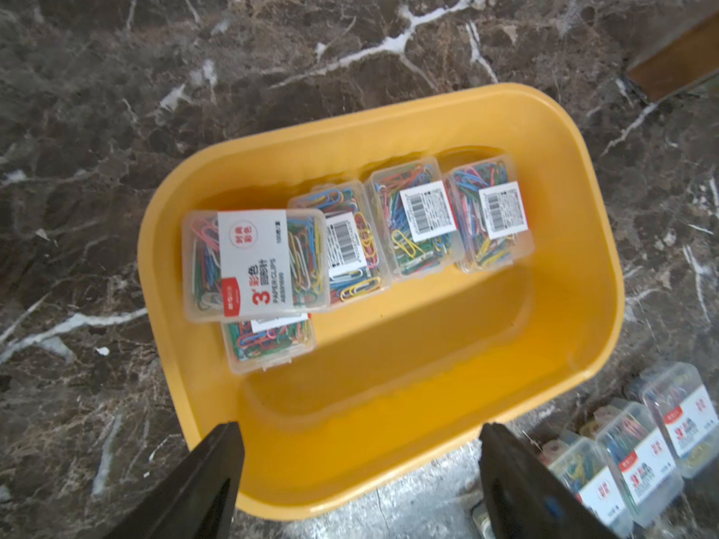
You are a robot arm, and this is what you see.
Tool tip moves 3in along its heading. Still short of the shallow yellow plastic storage tub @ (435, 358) afterwards? Answer: yes
what sideways move puts the gripper in line with the shallow yellow plastic storage tub? A rough figure will do. Answer: To line the gripper up with the shallow yellow plastic storage tub, it needs to move 2in to the right.
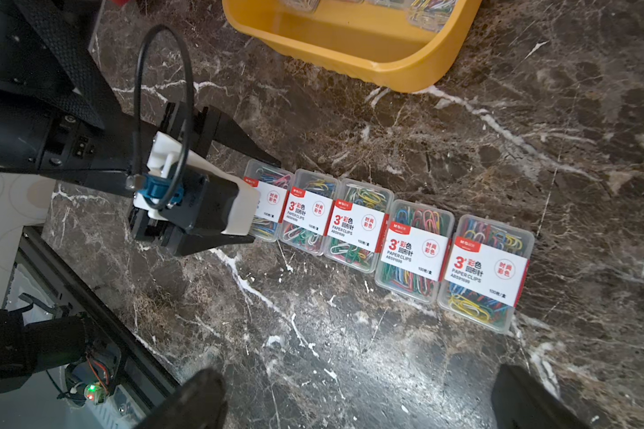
Tool tip moves 5in along its heading. Still short of the shallow yellow plastic tub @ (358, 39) afterwards? Answer: yes
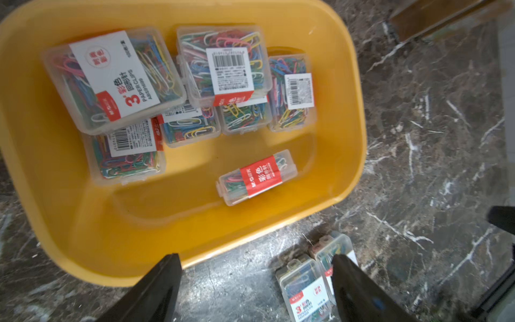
Tool tip moves 0.58in along its heading. Still short of the yellow tub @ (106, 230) afterwards? Answer: yes
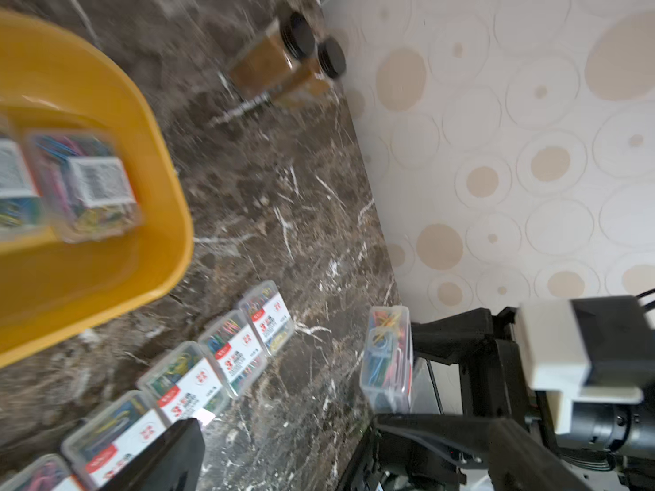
Tool tip moves 2in along its heading. Still short of the shallow yellow plastic storage box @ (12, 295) afterwards? Answer: yes
